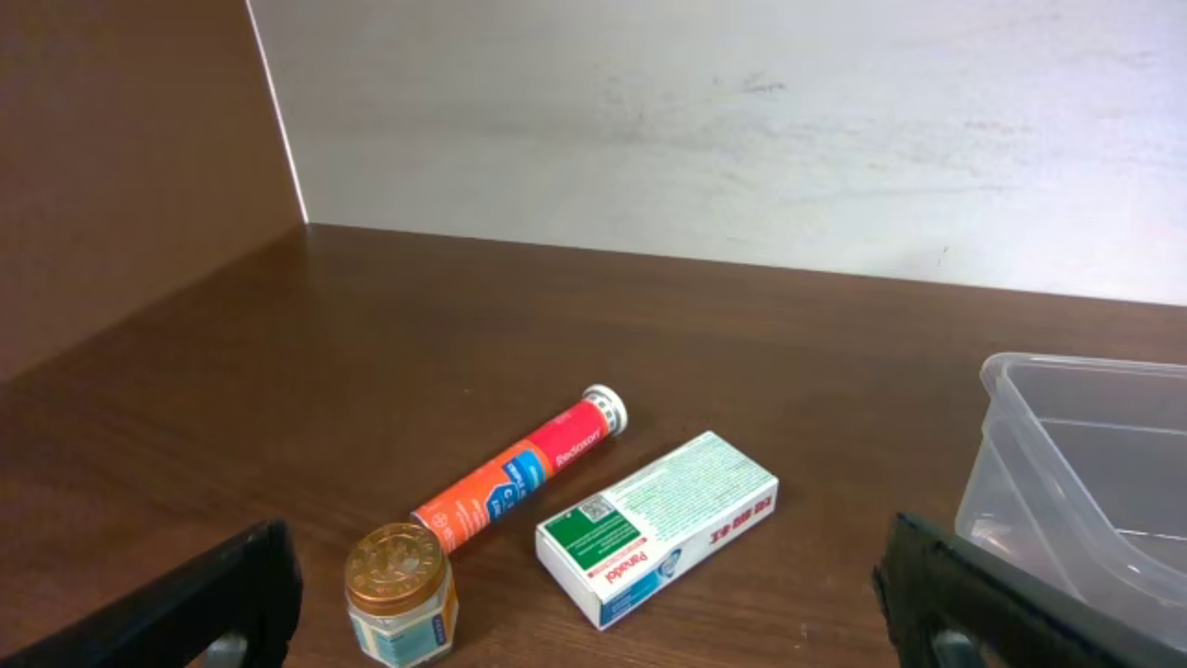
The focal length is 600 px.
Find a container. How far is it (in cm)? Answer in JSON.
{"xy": [485, 494], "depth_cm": 30.9}
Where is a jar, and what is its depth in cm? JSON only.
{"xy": [401, 594], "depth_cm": 22.9}
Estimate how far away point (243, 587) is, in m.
0.081
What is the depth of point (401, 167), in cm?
67.5
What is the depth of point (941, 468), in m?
0.354
